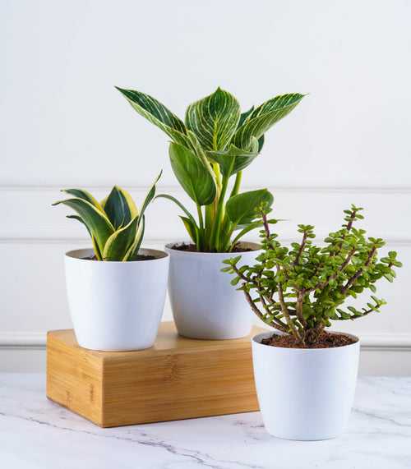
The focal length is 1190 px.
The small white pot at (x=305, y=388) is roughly 0.4 feet across.
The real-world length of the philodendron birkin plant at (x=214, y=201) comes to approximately 1.0 feet.
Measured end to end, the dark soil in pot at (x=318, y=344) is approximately 0.4 feet.
